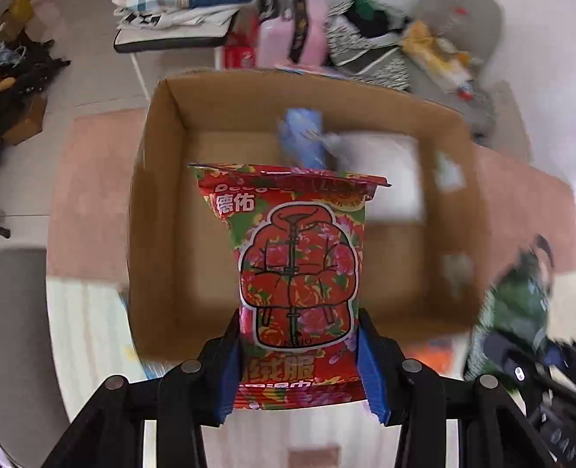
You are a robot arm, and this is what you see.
What's the depth of pixel column 407, row 403 in this frame? [m] Round it. Answer in a sentence.
Answer: Pixel column 407, row 403 appears at a camera distance of 0.06 meters.
What's the distance to pixel column 117, row 202 from the camera position? [m] Round it. Answer in a sentence.
Answer: In camera coordinates, pixel column 117, row 202 has a depth of 0.29 meters.
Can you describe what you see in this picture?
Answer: A black gripper is holding a shiny red and green packet with a clothing design above an open cardboard box on a cluttered table.
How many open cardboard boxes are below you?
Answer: Just one.
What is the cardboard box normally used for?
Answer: It is used for storing or shipping things.
